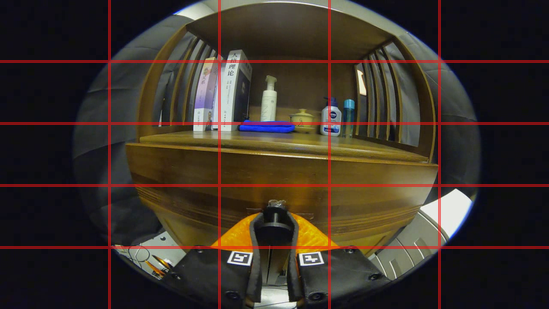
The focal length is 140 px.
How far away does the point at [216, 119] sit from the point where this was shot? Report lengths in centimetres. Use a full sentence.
Along the camera's viewing axis, the point at [216, 119] is 32.7 centimeters out.
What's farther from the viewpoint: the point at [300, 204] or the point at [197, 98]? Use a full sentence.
Comparing the point at [197, 98] and the point at [300, 204], the more distant object is the point at [197, 98].
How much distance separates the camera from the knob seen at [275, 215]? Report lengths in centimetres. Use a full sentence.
By my estimate, the knob seen at [275, 215] is 15.1 centimeters from the camera.
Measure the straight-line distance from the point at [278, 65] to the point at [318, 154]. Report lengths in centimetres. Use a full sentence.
The segment joining the point at [278, 65] and the point at [318, 154] has a length of 48.3 centimeters.
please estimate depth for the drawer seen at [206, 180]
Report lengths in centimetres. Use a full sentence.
Seen from the camera, the drawer seen at [206, 180] lies at a depth of 16.8 centimeters.
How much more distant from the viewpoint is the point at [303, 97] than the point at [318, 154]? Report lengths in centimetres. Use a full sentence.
The range offset of the point at [303, 97] beyond the point at [318, 154] is 28.5 centimeters.
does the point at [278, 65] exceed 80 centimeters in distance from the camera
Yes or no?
no
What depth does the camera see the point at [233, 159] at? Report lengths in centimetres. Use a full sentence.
Along the camera's viewing axis, the point at [233, 159] is 16.2 centimeters out.
